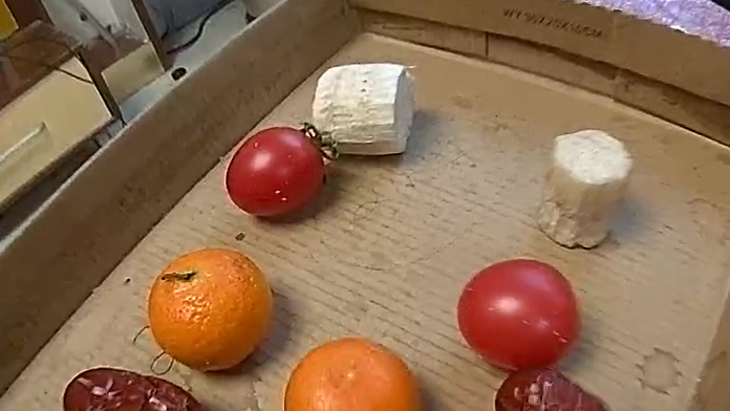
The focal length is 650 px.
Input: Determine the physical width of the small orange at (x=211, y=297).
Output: 3.5 cm.
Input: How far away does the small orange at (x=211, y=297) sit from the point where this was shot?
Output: 17.3 cm.
